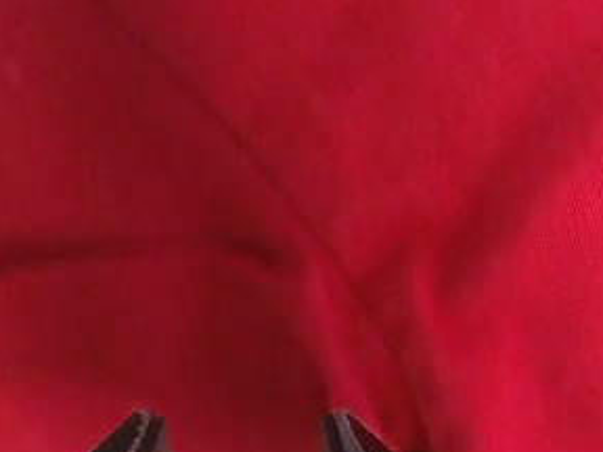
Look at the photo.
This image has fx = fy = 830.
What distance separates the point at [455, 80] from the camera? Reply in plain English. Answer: Measured from the camera, the point at [455, 80] is 14.7 cm away.
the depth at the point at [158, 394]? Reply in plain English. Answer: From the look of it, the point at [158, 394] is 15.4 cm from the camera.
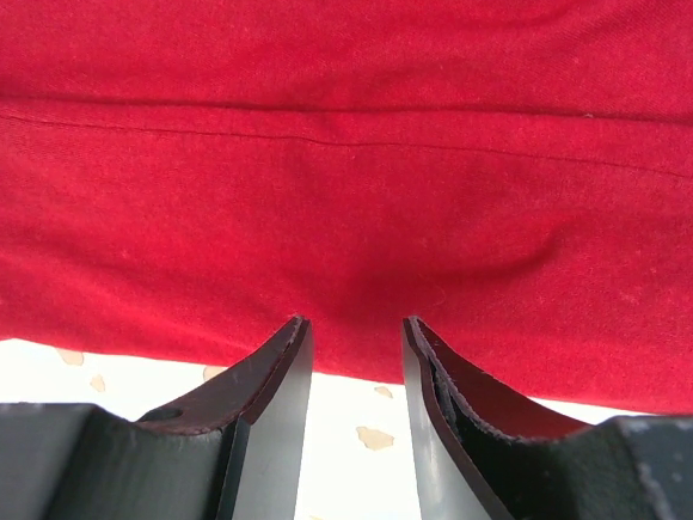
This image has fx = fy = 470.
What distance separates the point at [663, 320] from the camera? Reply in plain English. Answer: Measured from the camera, the point at [663, 320] is 15.7 cm away.
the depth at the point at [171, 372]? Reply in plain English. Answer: From the look of it, the point at [171, 372] is 21.3 cm from the camera.
